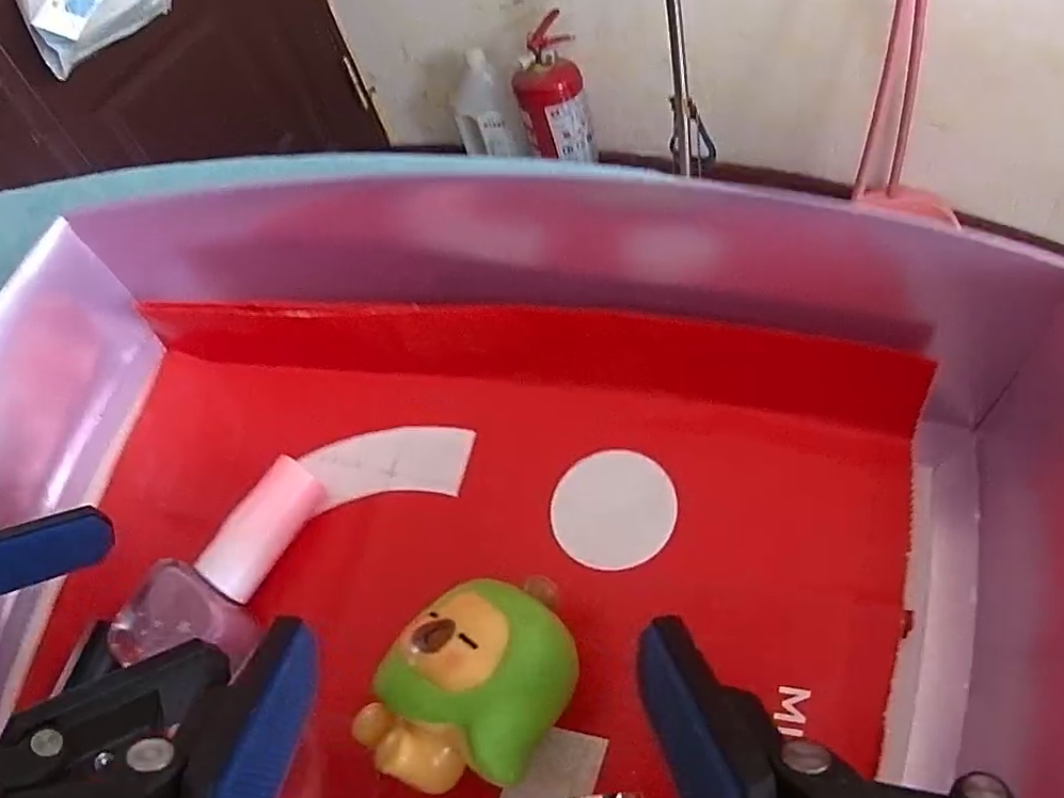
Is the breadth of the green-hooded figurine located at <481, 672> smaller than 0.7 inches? no
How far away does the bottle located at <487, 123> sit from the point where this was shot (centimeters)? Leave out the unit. 113.0
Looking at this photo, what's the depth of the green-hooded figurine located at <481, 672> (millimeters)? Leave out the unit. 118
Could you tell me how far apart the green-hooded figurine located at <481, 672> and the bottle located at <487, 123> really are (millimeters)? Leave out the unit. 1222
